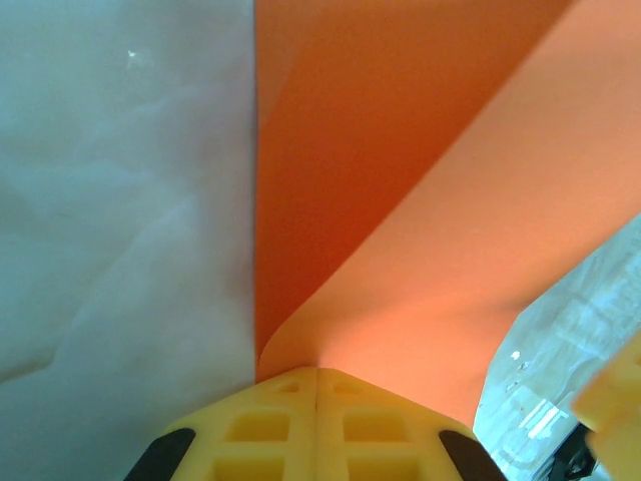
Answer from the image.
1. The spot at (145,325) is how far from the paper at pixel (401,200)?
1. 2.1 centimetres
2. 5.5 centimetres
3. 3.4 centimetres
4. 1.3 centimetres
2. 5.5 centimetres
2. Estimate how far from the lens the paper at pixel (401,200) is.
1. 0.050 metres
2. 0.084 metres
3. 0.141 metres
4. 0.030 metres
2. 0.084 metres
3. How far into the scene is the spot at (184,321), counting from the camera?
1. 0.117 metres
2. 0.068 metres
2. 0.068 metres
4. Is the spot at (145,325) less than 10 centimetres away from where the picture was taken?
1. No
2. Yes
2. Yes
